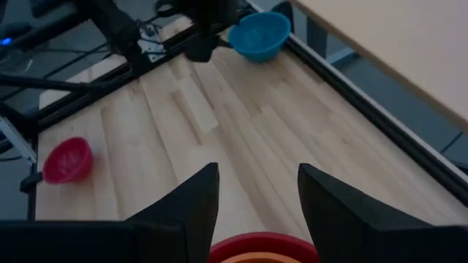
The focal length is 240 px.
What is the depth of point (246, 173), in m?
0.468
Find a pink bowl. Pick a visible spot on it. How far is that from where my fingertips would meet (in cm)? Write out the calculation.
Where the fingertips would meet: at (258, 174), depth ≈ 10.9 cm
Pink bowl: at (67, 161), depth ≈ 57.6 cm
Forward = object depth - fingertip depth = 57.6 - 10.9 = 46.7 cm
Right of the fingertips ≈ -42.1 cm
Down from the fingertips ≈ 4.9 cm
Total distance = √(forward² + right² + down²) = √(46.7² + (-42.1)² + 4.9²) = 63.1 cm
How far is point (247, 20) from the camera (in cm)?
62.9
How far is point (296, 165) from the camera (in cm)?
45.1
